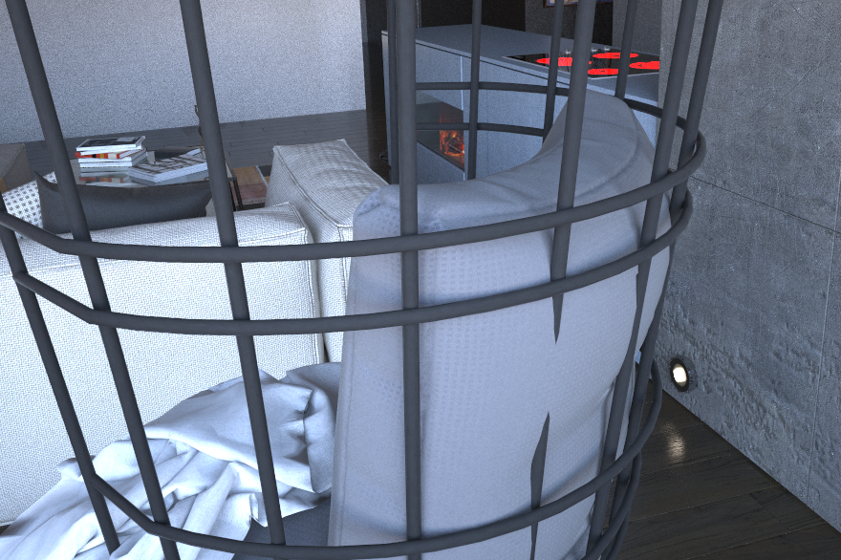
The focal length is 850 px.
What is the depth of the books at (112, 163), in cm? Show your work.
Edge pixels: (79, 165), (147, 157)
Actual size ≈ 32.0 cm
Size in pixels = √((147 − 79)² + (165 − 157)²) = 68 px
Distance from the camera = focal length × actual size ÷ size in pixels = 850 × 32.0 ÷ 68 = 400.0 cm
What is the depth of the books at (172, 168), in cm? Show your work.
Edge pixels: (130, 178), (205, 160)
Actual size ≈ 33.9 cm
Size in pixels = √((205 − 130)² + (178 − 160)²) = 77 px
Distance from the camera = focal length × actual size ÷ size in pixels = 850 × 33.9 ÷ 77 = 374.2 cm
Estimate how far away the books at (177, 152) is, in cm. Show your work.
Edge pixels: (154, 152), (201, 148)
Actual size ≈ 22.6 cm
Size in pixels = √((201 − 154)² + (152 − 148)²) = 47 px
Distance from the camera = focal length × actual size ÷ size in pixels = 850 × 22.6 ÷ 47 = 408.7 cm
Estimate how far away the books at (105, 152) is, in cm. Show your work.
Edge pixels: (75, 151), (144, 150)
Actual size ≈ 31.7 cm
Size in pixels = √((144 − 75)² + (151 − 150)²) = 69 px
Distance from the camera = focal length × actual size ÷ size in pixels = 850 × 31.7 ÷ 69 = 390.5 cm
